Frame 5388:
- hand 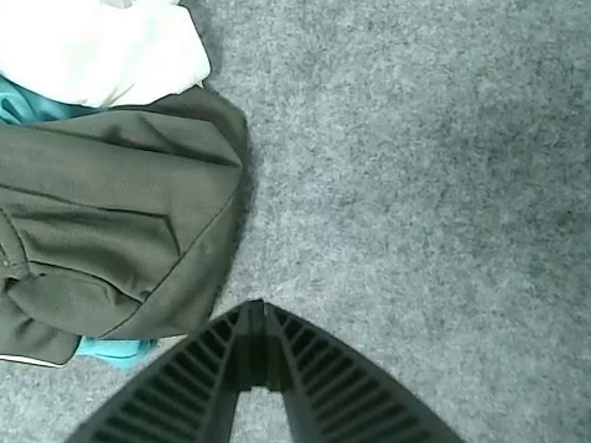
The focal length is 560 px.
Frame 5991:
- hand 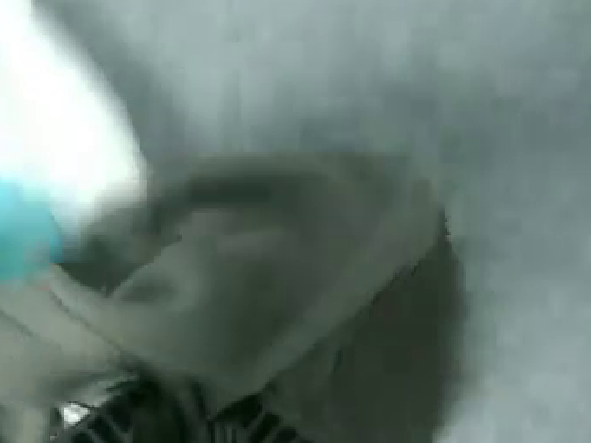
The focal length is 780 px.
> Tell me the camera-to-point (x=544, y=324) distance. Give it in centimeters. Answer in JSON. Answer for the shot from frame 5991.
{"estimate_cm": 27.4}
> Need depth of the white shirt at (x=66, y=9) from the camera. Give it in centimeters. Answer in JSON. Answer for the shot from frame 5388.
{"estimate_cm": 21.7}
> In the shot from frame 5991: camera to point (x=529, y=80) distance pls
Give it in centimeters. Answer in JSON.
{"estimate_cm": 28.3}
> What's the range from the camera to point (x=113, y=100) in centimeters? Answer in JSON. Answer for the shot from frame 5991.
{"estimate_cm": 32.3}
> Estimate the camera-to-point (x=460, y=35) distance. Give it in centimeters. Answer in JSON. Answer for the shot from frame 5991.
{"estimate_cm": 29.0}
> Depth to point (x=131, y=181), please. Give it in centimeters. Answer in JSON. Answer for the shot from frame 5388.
{"estimate_cm": 22.1}
